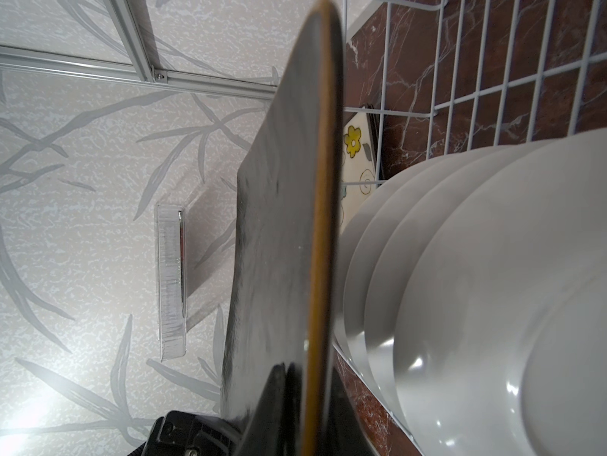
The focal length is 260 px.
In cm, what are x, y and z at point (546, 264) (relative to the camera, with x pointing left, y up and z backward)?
(-9.8, -1.4, -10.5)

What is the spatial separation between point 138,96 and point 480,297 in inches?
31.89

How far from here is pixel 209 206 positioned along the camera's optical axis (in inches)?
28.84

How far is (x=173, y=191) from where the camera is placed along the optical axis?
0.696 metres

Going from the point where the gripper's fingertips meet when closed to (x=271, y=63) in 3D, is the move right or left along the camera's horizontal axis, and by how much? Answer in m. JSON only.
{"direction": "left", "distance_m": 0.079}

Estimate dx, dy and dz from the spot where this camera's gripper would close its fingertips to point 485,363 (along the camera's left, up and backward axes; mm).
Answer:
(-81, -4, -18)

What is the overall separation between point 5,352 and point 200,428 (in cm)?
74.4

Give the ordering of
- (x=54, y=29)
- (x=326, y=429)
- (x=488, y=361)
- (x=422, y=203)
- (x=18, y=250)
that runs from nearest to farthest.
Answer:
(x=326, y=429)
(x=488, y=361)
(x=422, y=203)
(x=54, y=29)
(x=18, y=250)

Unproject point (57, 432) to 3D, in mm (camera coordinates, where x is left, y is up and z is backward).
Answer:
(626, -486, -636)

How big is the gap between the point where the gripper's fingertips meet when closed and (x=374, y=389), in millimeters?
106

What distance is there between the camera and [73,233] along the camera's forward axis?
24.45 inches

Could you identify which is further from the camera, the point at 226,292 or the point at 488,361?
the point at 226,292

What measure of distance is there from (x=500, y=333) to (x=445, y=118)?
0.875 feet

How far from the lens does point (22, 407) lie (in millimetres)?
606

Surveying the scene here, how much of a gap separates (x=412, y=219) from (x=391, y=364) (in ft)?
0.250

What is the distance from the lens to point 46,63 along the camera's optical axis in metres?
0.565

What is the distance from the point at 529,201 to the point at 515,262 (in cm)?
2.4

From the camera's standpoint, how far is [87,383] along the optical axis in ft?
2.138

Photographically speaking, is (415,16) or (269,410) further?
(415,16)

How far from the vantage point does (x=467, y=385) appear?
115 millimetres

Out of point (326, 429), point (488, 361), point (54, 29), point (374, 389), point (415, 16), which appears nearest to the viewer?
point (326, 429)

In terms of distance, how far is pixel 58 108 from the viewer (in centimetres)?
59.4

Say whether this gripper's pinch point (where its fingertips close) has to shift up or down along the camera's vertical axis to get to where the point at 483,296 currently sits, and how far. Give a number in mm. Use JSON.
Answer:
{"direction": "up", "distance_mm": 24}

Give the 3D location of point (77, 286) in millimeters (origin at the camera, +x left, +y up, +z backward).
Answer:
(564, -137, -631)

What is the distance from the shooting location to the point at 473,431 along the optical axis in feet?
0.389

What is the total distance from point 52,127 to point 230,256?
0.504m
